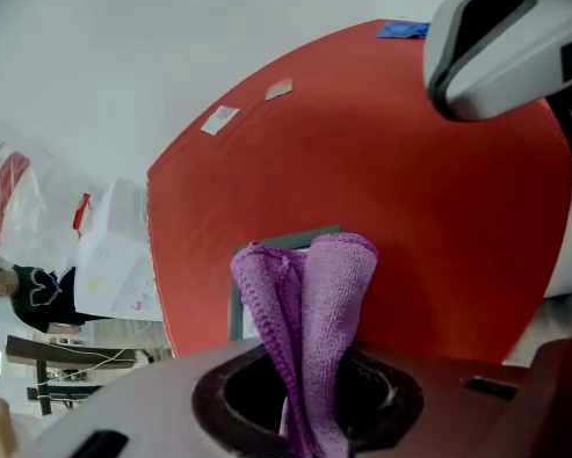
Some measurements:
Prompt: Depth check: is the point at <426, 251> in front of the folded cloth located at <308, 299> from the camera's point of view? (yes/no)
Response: no

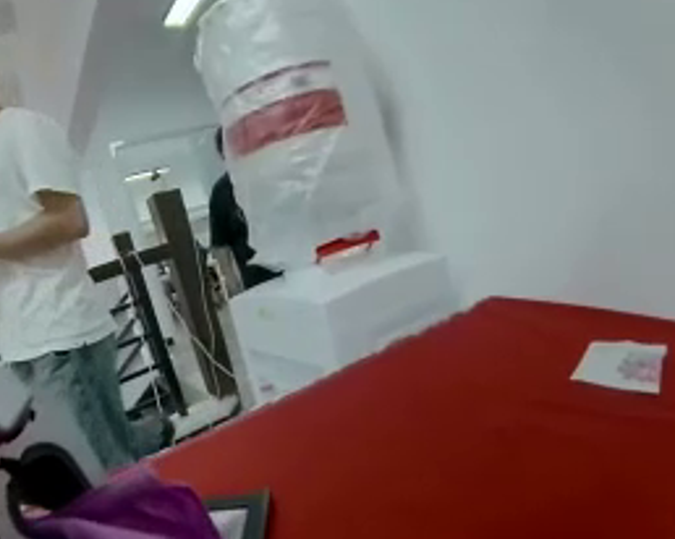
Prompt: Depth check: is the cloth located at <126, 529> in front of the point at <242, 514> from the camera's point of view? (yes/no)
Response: yes

